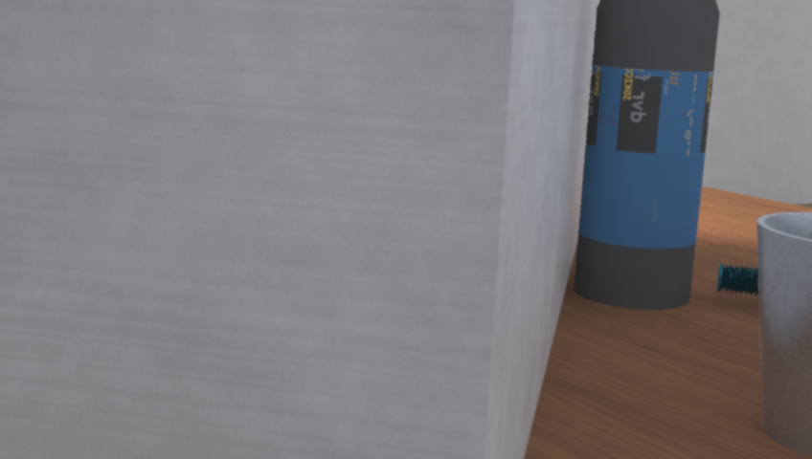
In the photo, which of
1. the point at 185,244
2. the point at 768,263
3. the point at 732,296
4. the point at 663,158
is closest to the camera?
the point at 185,244

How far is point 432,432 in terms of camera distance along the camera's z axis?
11.23 inches

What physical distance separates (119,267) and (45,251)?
0.02m

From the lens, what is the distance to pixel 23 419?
1.018 feet

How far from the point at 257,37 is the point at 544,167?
0.17m

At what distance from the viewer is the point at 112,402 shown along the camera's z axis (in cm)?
30.3

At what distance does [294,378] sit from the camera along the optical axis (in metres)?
0.29

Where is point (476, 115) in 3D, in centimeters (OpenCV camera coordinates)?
(1.8, -2.8, 26.7)

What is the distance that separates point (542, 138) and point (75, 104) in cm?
17.2

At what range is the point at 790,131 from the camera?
5178 millimetres

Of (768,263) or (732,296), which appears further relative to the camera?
(732,296)

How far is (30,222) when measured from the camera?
29.8cm

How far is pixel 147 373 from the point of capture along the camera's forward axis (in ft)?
0.98

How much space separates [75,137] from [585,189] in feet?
1.49

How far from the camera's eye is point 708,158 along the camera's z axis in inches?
195.04

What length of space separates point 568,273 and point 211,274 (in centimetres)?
48.5

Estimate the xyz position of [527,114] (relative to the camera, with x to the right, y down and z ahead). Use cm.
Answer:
(3.6, -3.4, 31.9)

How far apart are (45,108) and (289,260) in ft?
0.26

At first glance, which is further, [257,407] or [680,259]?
[680,259]

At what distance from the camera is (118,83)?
0.28m

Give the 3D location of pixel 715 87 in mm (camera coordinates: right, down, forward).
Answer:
(1413, -649, 4888)

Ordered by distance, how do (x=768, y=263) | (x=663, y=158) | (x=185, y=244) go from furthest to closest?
1. (x=663, y=158)
2. (x=768, y=263)
3. (x=185, y=244)
